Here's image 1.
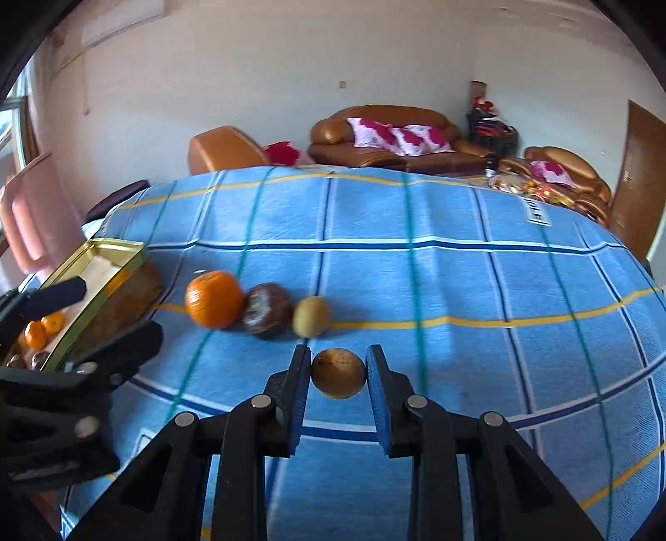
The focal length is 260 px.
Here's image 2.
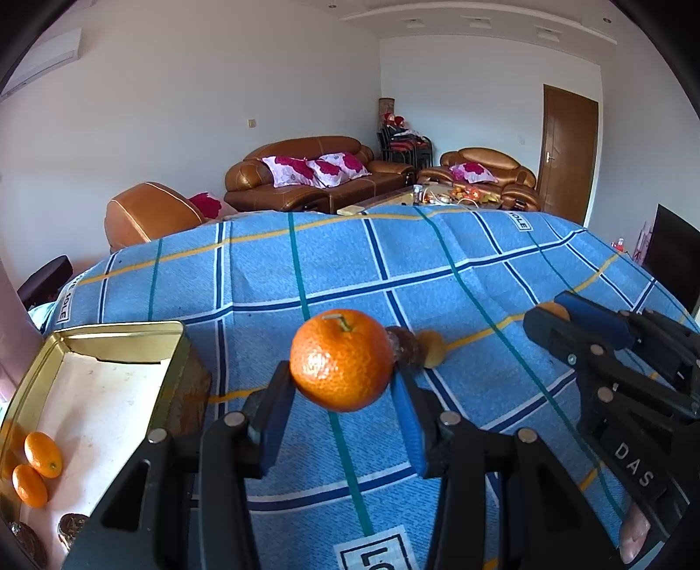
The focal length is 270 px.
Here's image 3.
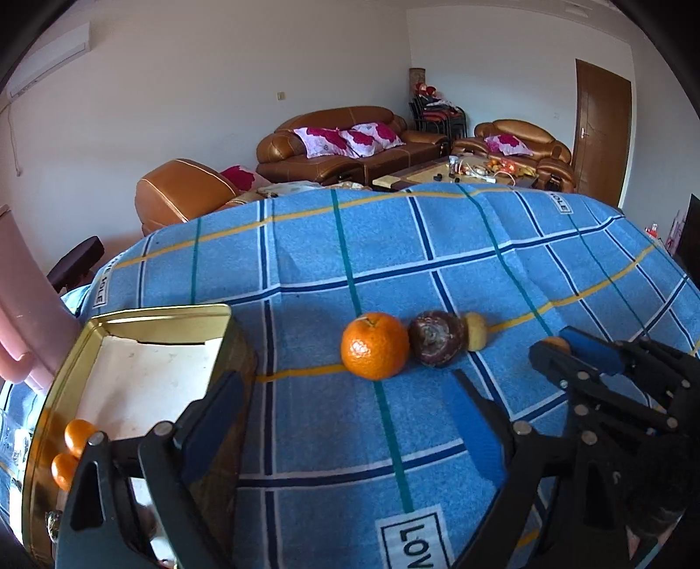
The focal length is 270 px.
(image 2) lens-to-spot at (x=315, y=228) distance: 10.3 inches
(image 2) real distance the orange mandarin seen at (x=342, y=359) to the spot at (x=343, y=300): 5.6 inches
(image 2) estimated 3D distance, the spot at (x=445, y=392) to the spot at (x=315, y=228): 7.6 inches
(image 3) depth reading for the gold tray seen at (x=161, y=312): 7.4 inches
